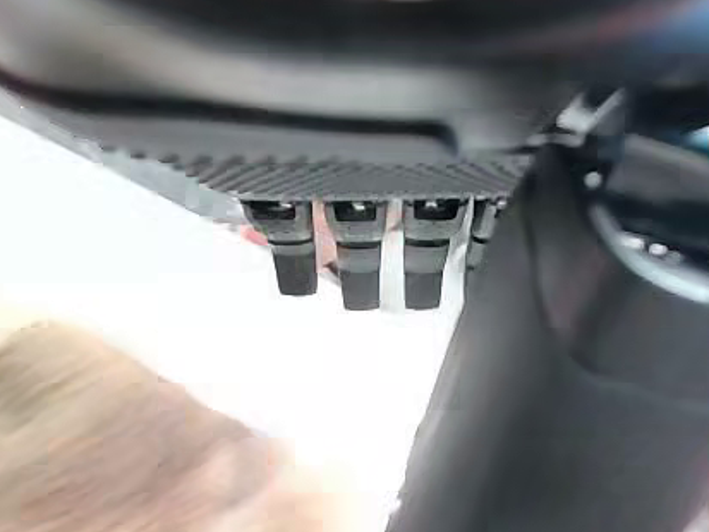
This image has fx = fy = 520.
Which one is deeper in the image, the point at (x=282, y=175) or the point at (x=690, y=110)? the point at (x=282, y=175)
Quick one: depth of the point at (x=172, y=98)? roughly 55 mm
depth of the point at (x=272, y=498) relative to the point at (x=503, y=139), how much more roughly 109 mm
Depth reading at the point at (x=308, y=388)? roughly 285 mm
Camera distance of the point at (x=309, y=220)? roughly 140 mm
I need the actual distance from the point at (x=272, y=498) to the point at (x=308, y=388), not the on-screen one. roughly 118 mm
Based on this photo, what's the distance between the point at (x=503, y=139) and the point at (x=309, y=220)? roughly 87 mm
